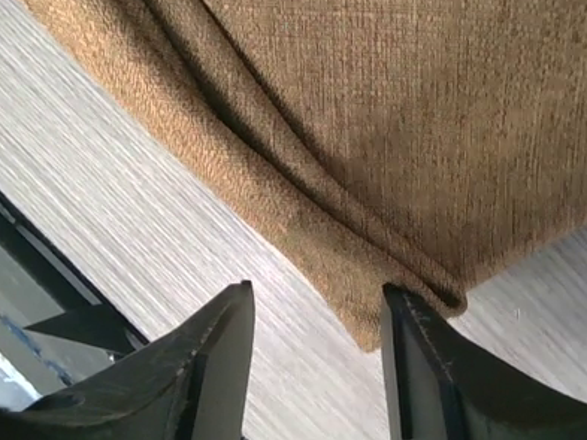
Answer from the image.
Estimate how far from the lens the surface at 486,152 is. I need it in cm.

The camera is 11.9 centimeters from the surface at 486,152.

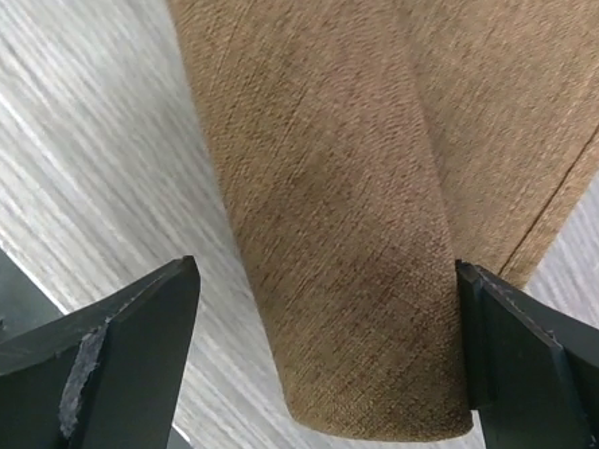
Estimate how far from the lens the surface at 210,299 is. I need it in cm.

The camera is 17.5 centimeters from the surface at 210,299.

